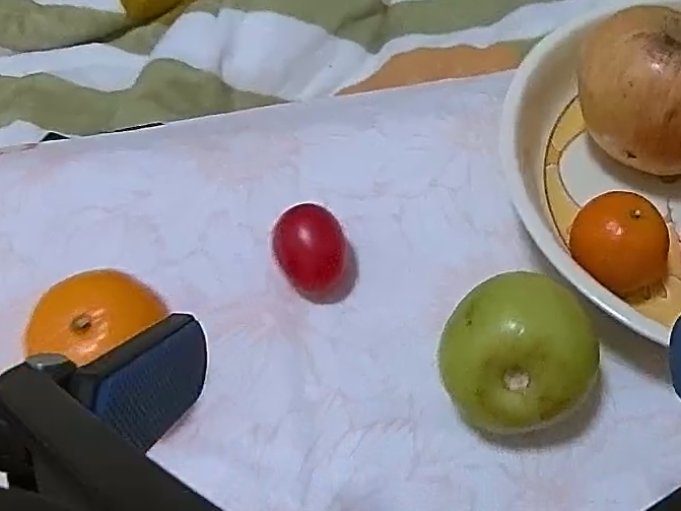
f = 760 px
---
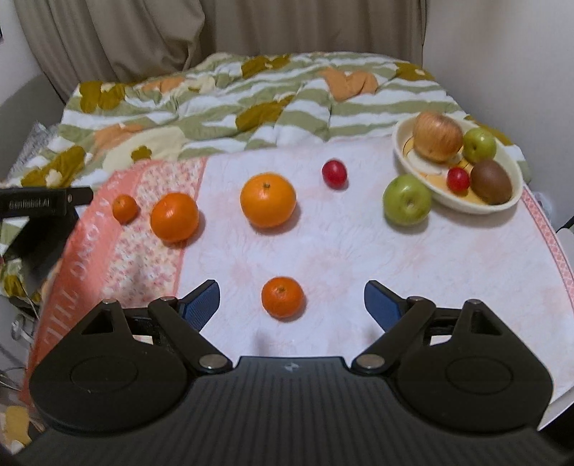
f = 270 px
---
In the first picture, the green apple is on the right.
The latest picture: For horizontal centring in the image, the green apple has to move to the left.
